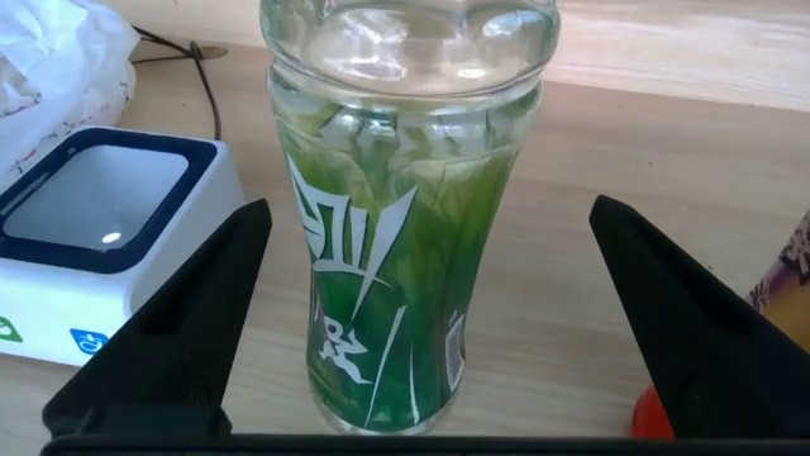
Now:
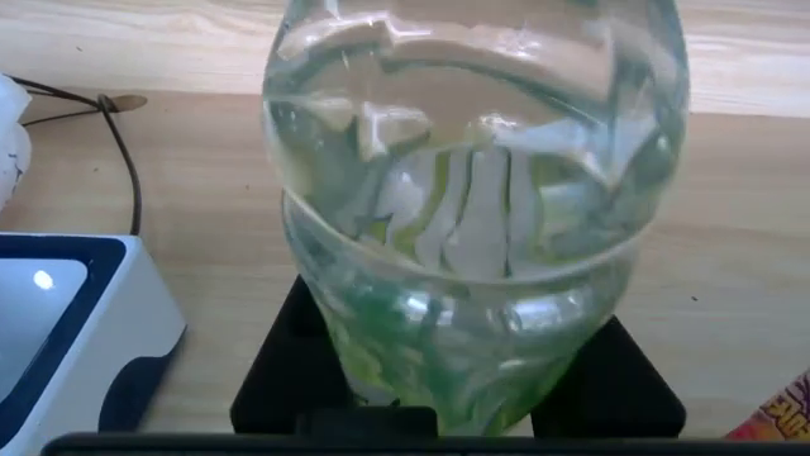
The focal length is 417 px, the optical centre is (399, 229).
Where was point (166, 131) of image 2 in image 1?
[244, 78]
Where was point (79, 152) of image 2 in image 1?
[172, 90]
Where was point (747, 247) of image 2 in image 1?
[779, 231]
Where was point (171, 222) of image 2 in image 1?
[244, 152]
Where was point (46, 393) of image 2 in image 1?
[160, 237]
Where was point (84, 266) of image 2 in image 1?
[186, 159]
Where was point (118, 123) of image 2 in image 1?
[205, 68]
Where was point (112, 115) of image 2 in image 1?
[200, 62]
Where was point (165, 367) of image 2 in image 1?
hidden
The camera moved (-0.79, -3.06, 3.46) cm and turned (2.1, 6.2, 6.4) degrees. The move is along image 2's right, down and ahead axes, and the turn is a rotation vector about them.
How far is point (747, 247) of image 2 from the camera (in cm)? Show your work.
Match in image 1: (779, 231)
Lens distortion: small
Without the rotation = (779, 231) rotated by (-2.1, -6.2, -6.4) degrees = (702, 209)
Disparity in x = 702 − 747 = -45 px
Pixels from centre = 702 − 399 = 303 px
Depth = (focal length × move right − pixels from centre × move ahead) ÷ disparity = (417 × (-0.79) − 303 × 3.46) ÷ (-45) = (-329.43 − 1048.38) ÷ (-45) = -1377.81 ÷ (-45) = 30.6 cm
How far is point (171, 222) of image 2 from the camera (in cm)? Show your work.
Match in image 1: (244, 152)
Lens distortion: small
Without the rotation = (244, 152) rotated by (-2.1, -6.2, -6.4) degrees = (184, 185)
Disparity in y = 185 − 222 = -37 px
Pixels from centre = 185 − 229 = -44 px
Depth = (focal length × move down − pixels from centre × move ahead) ÷ disparity = (417 × (-3.06) − (-44) × 3.46) ÷ (-37) = (-1276.02 − (-152.24)) ÷ (-37) = -1123.78 ÷ (-37) = 30.4 cm
